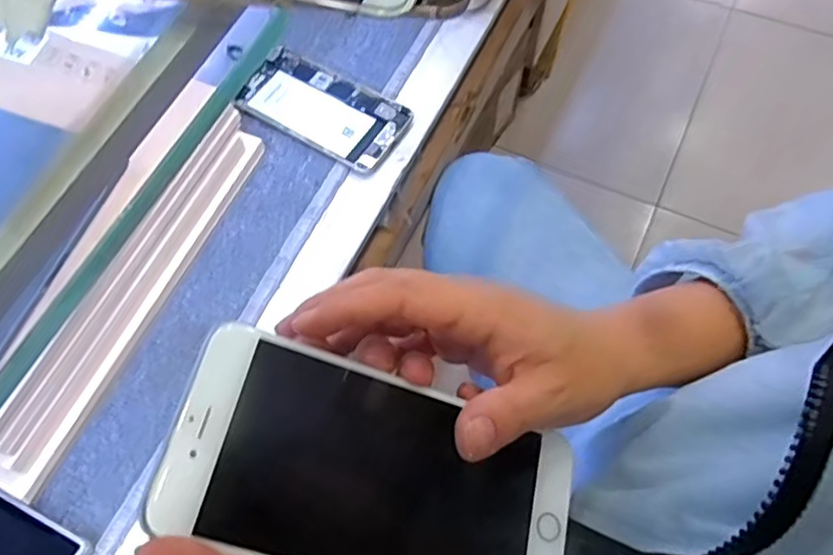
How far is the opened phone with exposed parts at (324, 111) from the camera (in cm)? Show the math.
Edge pixels: (255, 72), (394, 146)
Physical span ~ 14.0 cm
Apparent span = sqrt((394 - 255)**2 + (146 - 72)**2) = 157 px
Focal length ~ 620 px
Depth = focal length * physical span / apparent span = 620 * 14.0 / 157 = 55.3 cm
